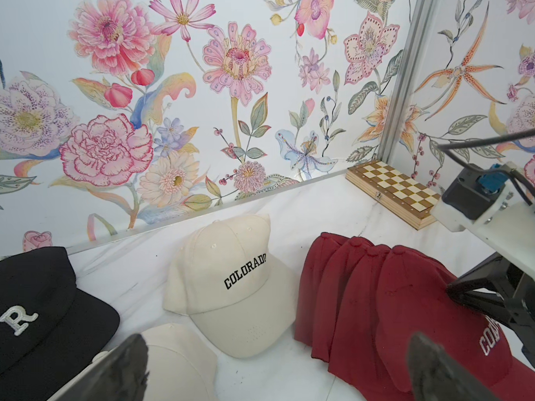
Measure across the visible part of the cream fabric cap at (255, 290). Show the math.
True span: about 20.2 cm
Opposite edges: (186, 240), (294, 319)
Span in pixels = sqrt((294 - 186)^2 + (319 - 240)^2) = 134 px
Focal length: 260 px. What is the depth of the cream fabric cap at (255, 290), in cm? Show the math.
Distance from the camera = focal length * true span / span in pixels = 260 * 20.2 / 134 = 39.2 cm
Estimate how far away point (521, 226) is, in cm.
20.0
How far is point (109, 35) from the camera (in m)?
0.428
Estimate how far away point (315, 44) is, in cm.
60.6
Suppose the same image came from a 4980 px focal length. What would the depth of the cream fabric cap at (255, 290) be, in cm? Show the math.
Distance from the camera = focal length * true span / span in pixels = 4980 * 20.2 / 134 = 750.7 cm
